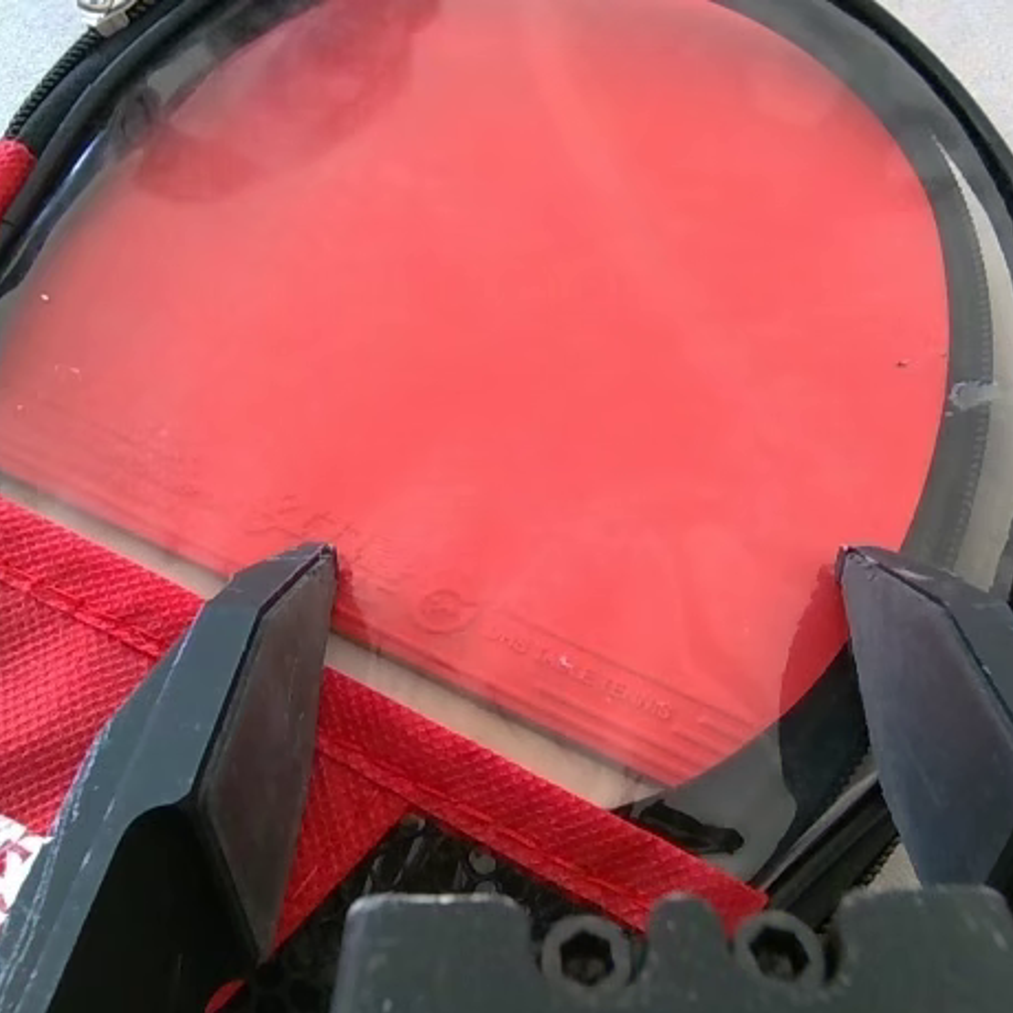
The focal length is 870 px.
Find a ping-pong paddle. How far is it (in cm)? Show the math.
Location: (507, 353)
Endpoints: (157, 142), (916, 501)
Apparent span = sqrt((916 - 157)**2 + (501 - 142)**2) = 840 px
Real span ~ 14.8 cm
Depth = focal length * real span / apparent span = 870 * 14.8 / 840 = 15.3 cm
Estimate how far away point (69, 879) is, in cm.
6.6
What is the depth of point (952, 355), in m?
0.150
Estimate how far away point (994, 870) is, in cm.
8.1
